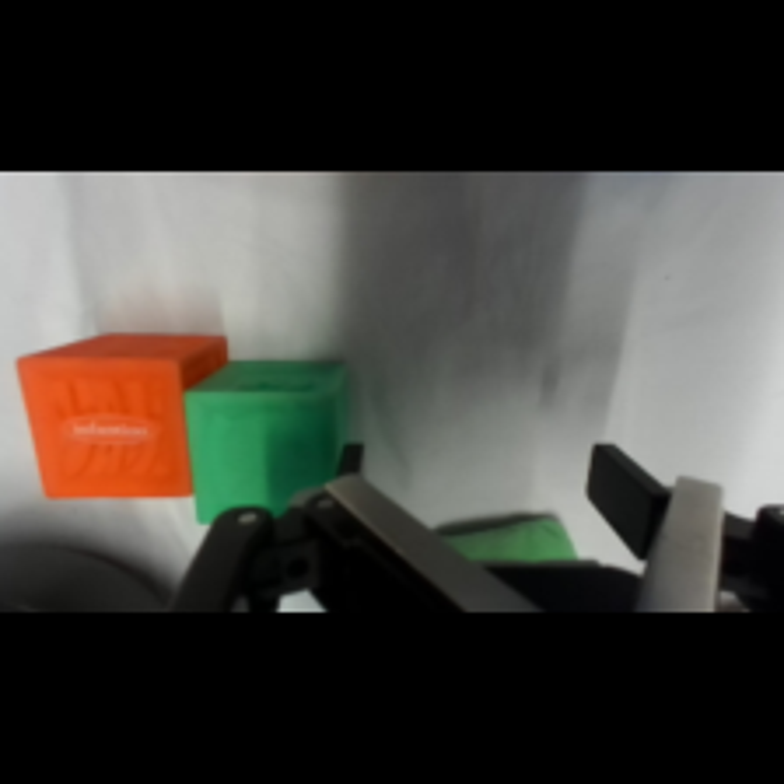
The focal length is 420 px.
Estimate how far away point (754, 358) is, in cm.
20.6
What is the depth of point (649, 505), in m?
0.115
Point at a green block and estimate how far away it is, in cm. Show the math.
Position in the image: (260, 435)
Opposite edges: (190, 441), (344, 441)
Span in pixels = 344 - 190 = 154 px
Real span: about 5.5 cm
Depth = focal length * real span / span in pixels = 420 * 5.5 / 154 = 15.0 cm
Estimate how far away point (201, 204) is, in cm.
17.5
